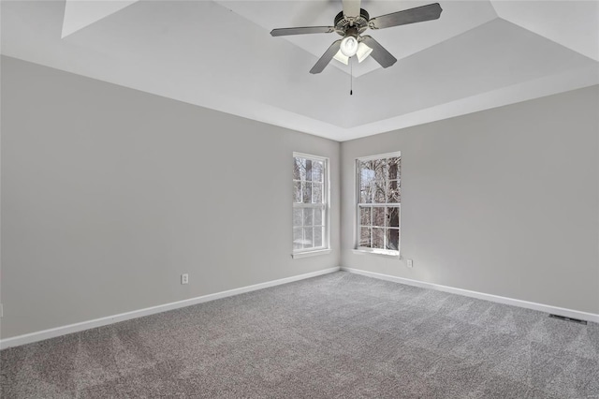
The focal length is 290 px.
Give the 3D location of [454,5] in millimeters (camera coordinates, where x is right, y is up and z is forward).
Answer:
(1290, 1618, 2443)

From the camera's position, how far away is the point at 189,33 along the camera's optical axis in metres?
2.63

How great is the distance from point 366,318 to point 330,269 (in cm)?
215

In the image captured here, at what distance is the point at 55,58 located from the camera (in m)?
2.56

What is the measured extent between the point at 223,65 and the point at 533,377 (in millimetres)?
3667

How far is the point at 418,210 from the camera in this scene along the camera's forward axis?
4.41 m

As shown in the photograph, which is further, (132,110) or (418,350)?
(132,110)

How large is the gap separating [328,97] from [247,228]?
2094 mm

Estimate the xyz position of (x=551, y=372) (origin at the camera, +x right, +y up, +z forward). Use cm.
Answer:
(181, -124, 211)

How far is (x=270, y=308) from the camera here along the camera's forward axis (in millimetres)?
3432

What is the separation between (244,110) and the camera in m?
3.80

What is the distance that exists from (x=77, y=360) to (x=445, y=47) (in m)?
4.30

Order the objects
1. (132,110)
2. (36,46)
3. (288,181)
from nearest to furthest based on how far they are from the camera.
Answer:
(36,46)
(132,110)
(288,181)

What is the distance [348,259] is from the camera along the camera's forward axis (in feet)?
17.4

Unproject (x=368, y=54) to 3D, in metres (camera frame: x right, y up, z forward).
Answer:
(0.75, 1.58, 3.20)

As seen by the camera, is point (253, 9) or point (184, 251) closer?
point (253, 9)

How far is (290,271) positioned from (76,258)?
109 inches

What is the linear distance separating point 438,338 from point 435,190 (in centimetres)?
221

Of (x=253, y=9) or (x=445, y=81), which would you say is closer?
(x=253, y=9)

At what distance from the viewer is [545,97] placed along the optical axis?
331 cm

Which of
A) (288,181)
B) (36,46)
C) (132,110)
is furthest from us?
(288,181)

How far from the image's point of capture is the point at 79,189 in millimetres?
2826

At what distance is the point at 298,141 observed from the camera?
477 centimetres
